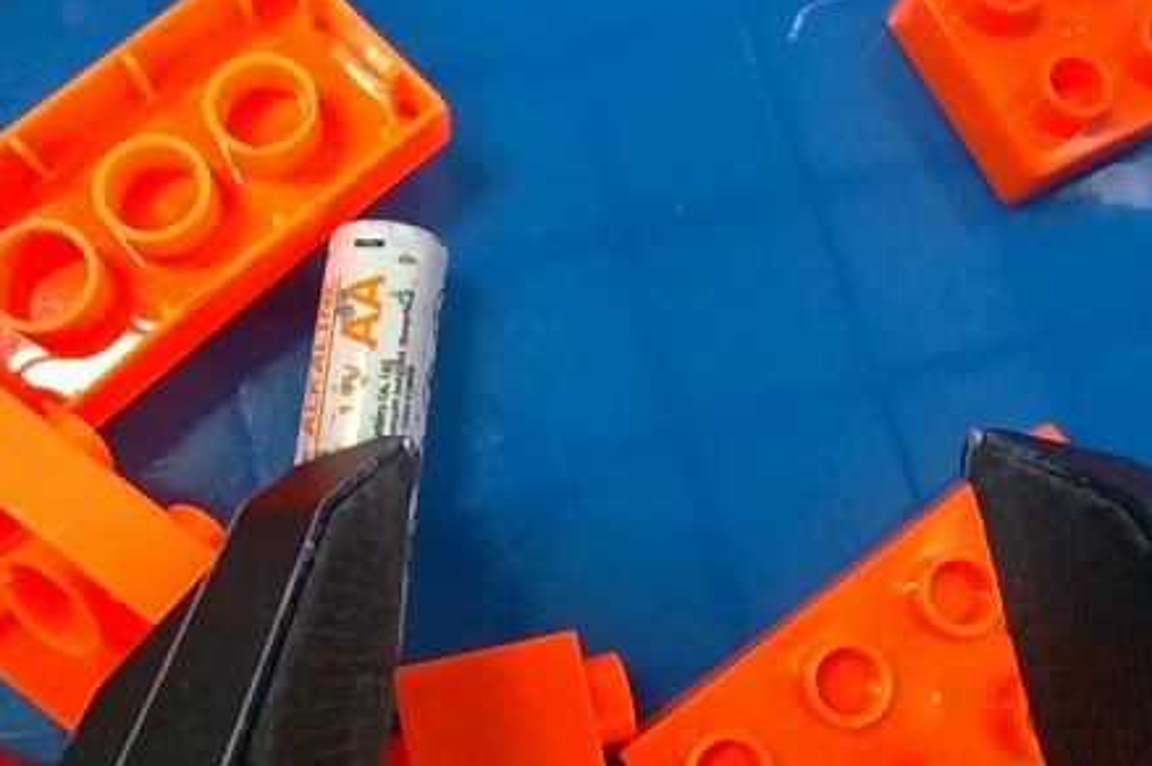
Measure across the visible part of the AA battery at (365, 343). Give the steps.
True size ~ 1.3 cm
Endpoints: (317, 336), (434, 353)
Size in the image = sqrt((434 - 317)**2 + (353 - 336)**2) = 118 px
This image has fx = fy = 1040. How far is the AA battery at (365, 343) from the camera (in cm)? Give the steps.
Depth = focal length * true size / size in the image = 1040 * 1.3 / 118 = 11.5 cm
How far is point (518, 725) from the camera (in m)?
0.105
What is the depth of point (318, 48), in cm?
12.9
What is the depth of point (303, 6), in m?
0.130
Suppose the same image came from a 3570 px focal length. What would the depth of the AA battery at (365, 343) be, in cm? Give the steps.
Depth = focal length * true size / size in the image = 3570 * 1.3 / 118 = 39.3 cm
